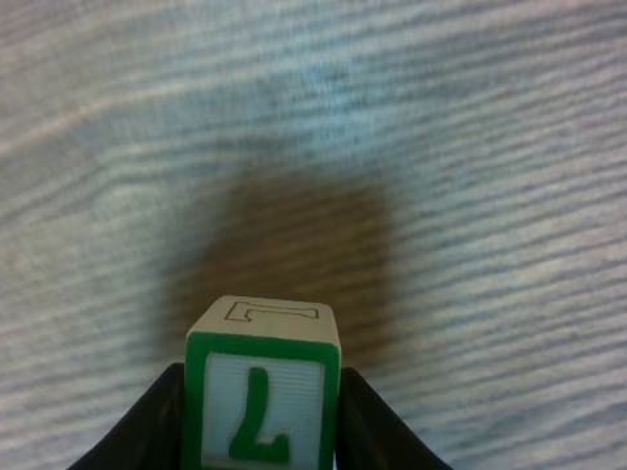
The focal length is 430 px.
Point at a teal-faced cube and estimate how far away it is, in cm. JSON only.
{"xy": [261, 347], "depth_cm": 7.5}
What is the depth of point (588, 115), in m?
0.10
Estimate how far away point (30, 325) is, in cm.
11.4
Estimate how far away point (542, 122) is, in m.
0.10
